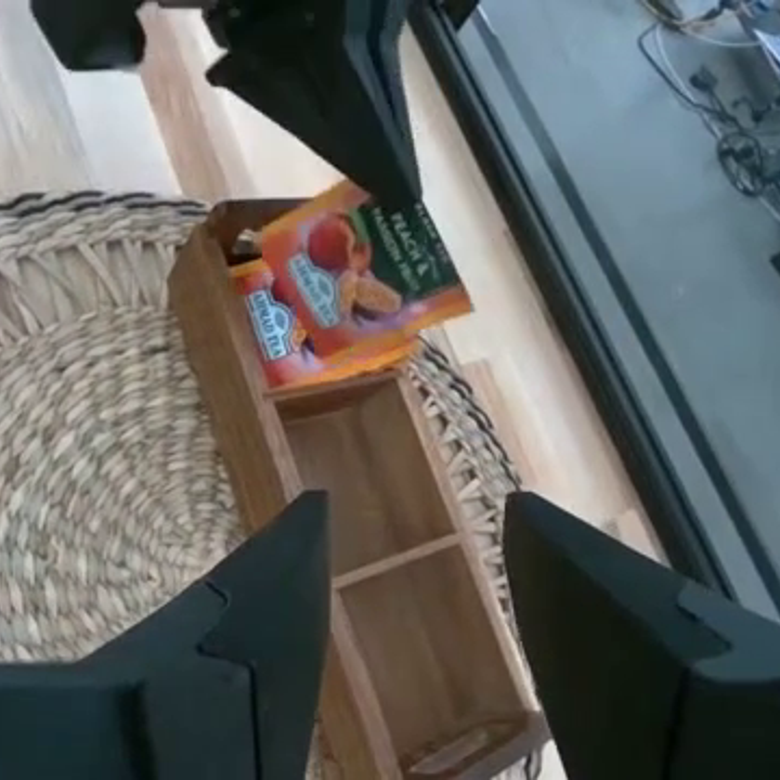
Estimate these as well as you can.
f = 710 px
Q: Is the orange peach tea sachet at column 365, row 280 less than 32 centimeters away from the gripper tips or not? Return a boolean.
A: True
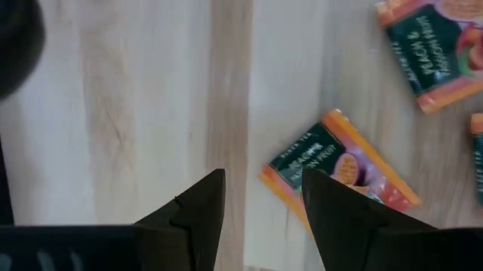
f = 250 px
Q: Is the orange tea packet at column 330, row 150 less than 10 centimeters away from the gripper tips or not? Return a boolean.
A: True
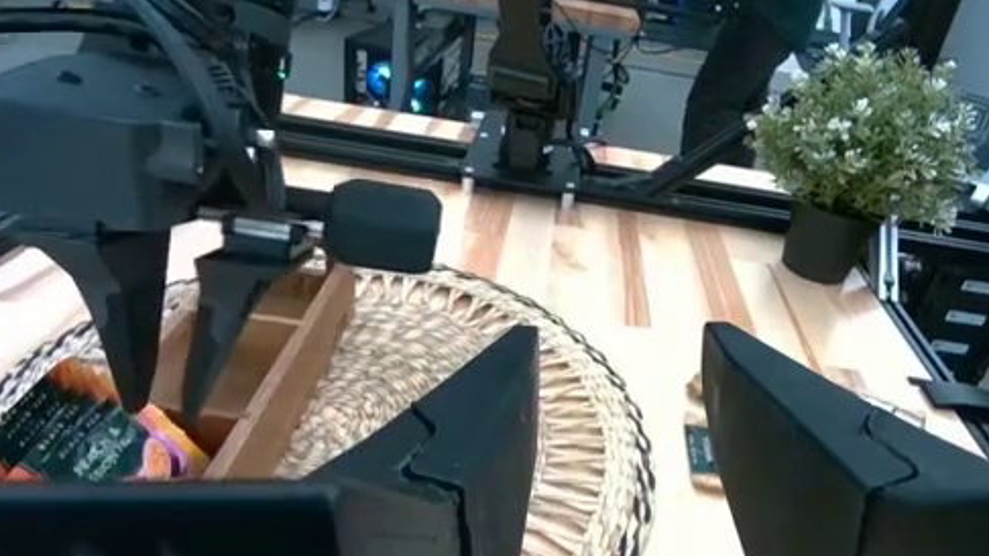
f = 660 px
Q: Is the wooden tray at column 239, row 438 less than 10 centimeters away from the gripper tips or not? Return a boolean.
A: False
